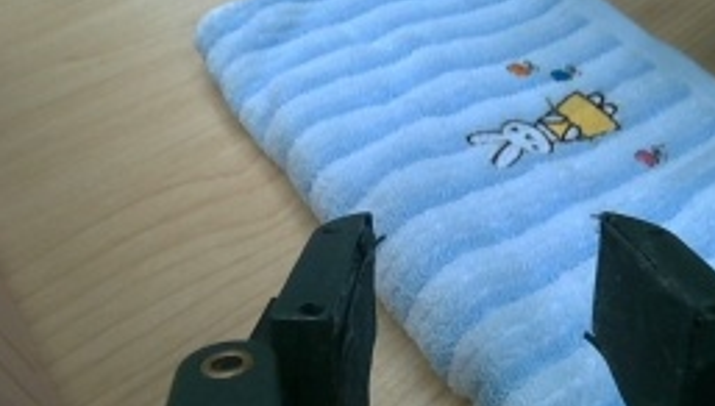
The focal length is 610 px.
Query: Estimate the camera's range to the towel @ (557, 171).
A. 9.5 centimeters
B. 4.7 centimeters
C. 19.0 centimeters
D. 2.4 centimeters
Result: C. 19.0 centimeters
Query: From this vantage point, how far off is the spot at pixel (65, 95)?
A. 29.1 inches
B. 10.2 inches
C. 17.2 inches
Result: B. 10.2 inches
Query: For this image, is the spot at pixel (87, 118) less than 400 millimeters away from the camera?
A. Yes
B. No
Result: A. Yes
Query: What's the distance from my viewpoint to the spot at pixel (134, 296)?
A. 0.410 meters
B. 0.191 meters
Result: B. 0.191 meters
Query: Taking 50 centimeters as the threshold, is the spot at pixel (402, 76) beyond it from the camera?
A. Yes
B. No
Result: B. No
